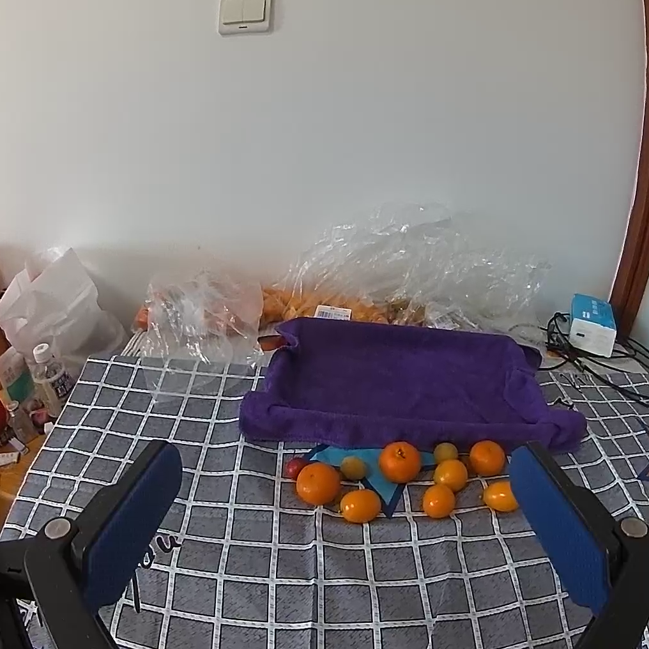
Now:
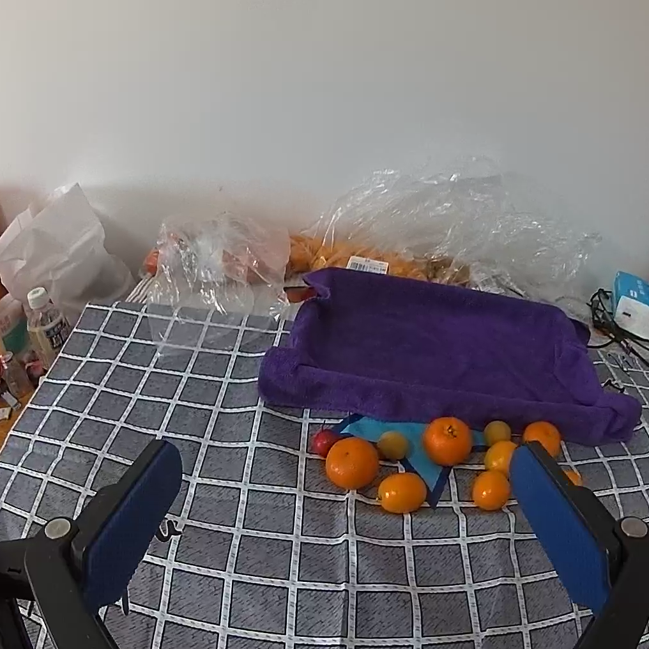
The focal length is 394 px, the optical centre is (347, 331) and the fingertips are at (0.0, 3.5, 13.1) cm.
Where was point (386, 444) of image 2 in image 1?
[347, 468]
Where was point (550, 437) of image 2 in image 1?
[493, 454]
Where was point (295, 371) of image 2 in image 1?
[268, 411]
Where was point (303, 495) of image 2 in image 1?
[279, 511]
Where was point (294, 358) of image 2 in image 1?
[267, 399]
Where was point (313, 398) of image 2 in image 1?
[286, 432]
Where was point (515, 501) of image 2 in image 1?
[463, 510]
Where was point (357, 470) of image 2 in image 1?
[321, 489]
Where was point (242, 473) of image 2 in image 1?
[228, 496]
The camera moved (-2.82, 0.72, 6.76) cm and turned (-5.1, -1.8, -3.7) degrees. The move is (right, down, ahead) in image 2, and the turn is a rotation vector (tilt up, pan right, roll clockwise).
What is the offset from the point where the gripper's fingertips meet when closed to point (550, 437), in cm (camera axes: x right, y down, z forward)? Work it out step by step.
In image 1: (493, 454)
Lens distortion: too large to triangulate
Estimated depth ≈ 31.5 cm
Right of the camera ≈ 18.4 cm
Down from the camera ≈ 9.6 cm
From the fingertips = (right, down, depth) − fingertips = (18.4, 9.6, 31.5) − (0.0, 3.5, 13.1) = (18.4, 6.1, 18.4) cm
Would the fingertips close on that exact spot? no
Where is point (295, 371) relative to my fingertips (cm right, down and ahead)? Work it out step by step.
In image 1: (268, 411)
Lens distortion: too large to triangulate
Estimated depth ≈ 34.0 cm
Right of the camera = (x − centre x) × depth / focal length = (295 − 347) × 34.0 / 394 = -4.5 cm
Down from the camera = (y − centre y) × depth / focal length = (371 − 331) × 34.0 / 394 = 3.5 cm
From the fingertips = (right, down, depth) − fingertips = (-4.5, 3.5, 34.0) − (0.0, 3.5, 13.1) = (-4.5, 0.0, 20.9) cm
Would the fingertips close on that exact spot? no
